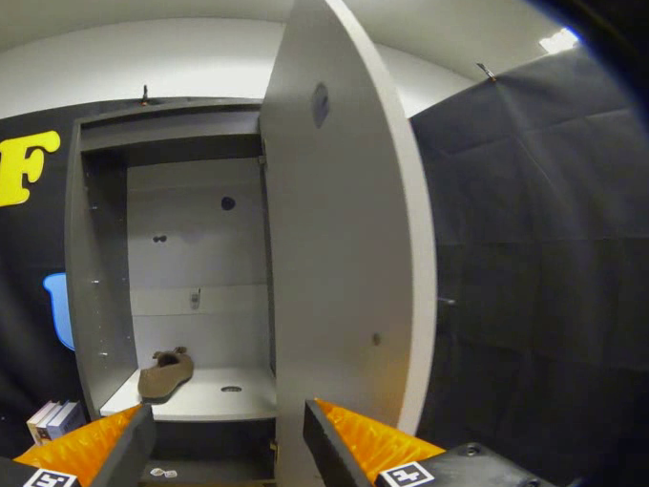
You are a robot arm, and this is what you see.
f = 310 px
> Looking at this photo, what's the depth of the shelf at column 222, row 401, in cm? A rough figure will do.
50 cm
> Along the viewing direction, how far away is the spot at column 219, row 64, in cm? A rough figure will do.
108 cm
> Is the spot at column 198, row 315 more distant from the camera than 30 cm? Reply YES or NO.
YES
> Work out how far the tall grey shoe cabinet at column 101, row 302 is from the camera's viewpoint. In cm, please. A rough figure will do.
48 cm
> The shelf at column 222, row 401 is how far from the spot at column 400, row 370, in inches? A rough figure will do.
19 in
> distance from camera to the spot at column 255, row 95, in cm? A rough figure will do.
112 cm
